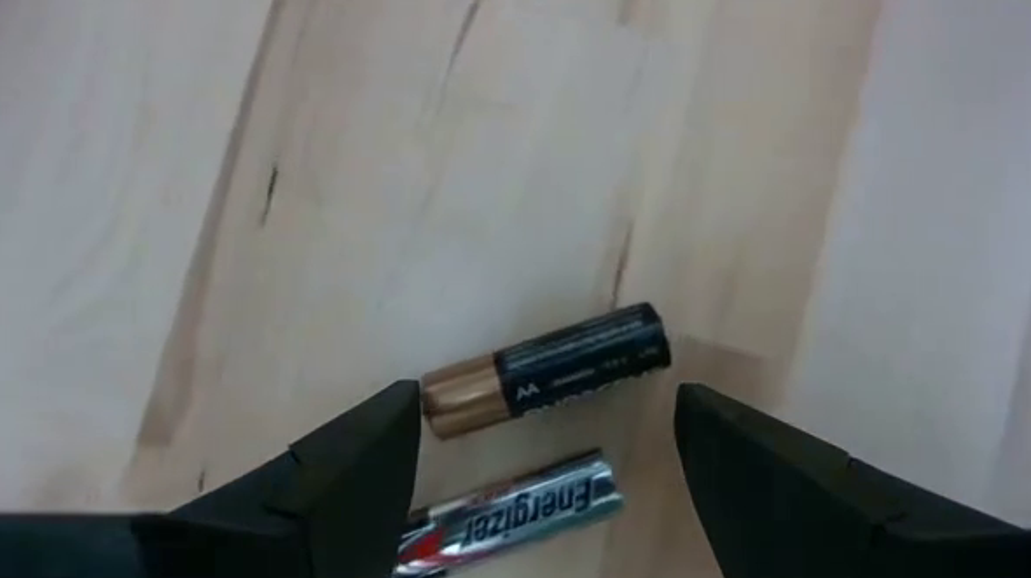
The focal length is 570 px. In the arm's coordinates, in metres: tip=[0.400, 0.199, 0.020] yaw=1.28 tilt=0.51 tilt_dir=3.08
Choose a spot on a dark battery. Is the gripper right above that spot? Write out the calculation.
Dark battery: at (546, 367)
Where the gripper would land: (552, 408)
Gap right in the image ≈ -0.001 m
Gap up in the image ≈ 0.008 m
Image right, in the arm's axes = (cos(yaw), sin(yaw)) = (cos(1.28), sin(1.28)) = (0.287, 0.958)
Image up, in the arm's axes = (-sin(yaw), cos(yaw)) = (-0.958, 0.287)
Move = gap right × image right + gap up × image up = -0.001 × (0.287, 0.958) + 0.008 × (-0.958, 0.287) = (-0.008, 0.001) m
Target = tip + move = (0.400, 0.199) + (-0.008, 0.001) = (0.392, 0.200) m
Length of the move = √((-0.008)² + 0.001²) = 0.008 m
Lined up (within 0.02 m)? 0.008 < 0.02, so yes
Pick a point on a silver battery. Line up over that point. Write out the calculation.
Silver battery: at (507, 517)
Where the gripper would land: (552, 408)
Gap right in the image ≈ -0.010 m
Gap up in the image ≈ -0.022 m
Image right, in the arm's axes = (cos(yaw), sin(yaw)) = (cos(1.28), sin(1.28)) = (0.287, 0.958)
Image up, in the arm's axes = (-sin(yaw), cos(yaw)) = (-0.958, 0.287)
Move = gap right × image right + gap up × image up = -0.010 × (0.287, 0.958) + (-0.022) × (-0.958, 0.287) = (0.018, -0.016) m
Target = tip + move = (0.400, 0.199) + (0.018, -0.016) = (0.418, 0.183) m
Length of the move = √(0.018² + (-0.016)²) = 0.024 m
Lined up before the move (within 0.02 m)? 0.024 ≥ 0.02, so no
